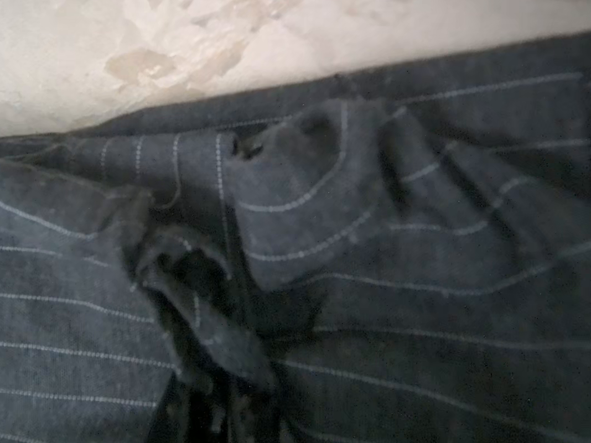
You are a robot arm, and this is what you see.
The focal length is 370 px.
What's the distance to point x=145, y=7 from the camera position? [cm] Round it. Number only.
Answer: 12
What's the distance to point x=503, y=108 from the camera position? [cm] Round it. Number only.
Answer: 9
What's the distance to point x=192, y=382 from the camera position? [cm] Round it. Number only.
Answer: 8
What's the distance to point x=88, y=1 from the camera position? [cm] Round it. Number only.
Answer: 12
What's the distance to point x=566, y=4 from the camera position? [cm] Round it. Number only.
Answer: 10
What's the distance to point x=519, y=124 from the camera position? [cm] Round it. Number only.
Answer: 9
